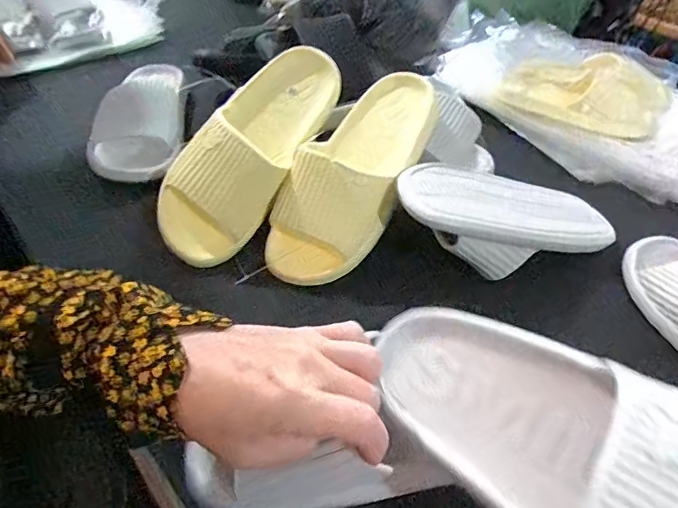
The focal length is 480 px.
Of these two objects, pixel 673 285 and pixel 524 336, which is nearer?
pixel 524 336

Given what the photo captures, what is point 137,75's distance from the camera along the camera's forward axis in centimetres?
72.1

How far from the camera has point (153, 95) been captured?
0.670 m

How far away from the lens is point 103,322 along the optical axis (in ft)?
0.907

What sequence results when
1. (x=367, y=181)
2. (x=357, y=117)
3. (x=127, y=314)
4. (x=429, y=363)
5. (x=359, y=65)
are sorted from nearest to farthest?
(x=127, y=314) → (x=429, y=363) → (x=367, y=181) → (x=357, y=117) → (x=359, y=65)

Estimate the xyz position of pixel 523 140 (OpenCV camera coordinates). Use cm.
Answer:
(25.9, -15.9, 68.1)

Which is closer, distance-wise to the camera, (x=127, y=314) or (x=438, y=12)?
(x=127, y=314)

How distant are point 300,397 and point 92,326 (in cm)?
13.1

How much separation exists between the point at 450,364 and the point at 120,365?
190 millimetres

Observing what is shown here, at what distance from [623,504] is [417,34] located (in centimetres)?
75.6

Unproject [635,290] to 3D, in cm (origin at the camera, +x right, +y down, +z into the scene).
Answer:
(31.4, 3.9, 51.3)

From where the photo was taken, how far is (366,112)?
53.1cm

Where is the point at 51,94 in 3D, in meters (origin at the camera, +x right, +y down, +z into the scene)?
(-0.468, -0.259, 0.787)

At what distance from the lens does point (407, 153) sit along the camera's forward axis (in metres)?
0.525

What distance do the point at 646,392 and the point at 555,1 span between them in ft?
4.408

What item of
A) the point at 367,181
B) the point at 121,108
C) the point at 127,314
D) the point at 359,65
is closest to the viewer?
the point at 127,314

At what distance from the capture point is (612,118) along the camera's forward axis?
27.79 inches

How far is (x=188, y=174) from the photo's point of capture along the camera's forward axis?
0.492 meters

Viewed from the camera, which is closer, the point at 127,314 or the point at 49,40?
the point at 127,314

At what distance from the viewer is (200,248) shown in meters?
0.501

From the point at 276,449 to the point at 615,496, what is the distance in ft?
0.495

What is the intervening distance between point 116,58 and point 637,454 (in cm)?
89.5

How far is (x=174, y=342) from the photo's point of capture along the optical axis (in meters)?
0.254
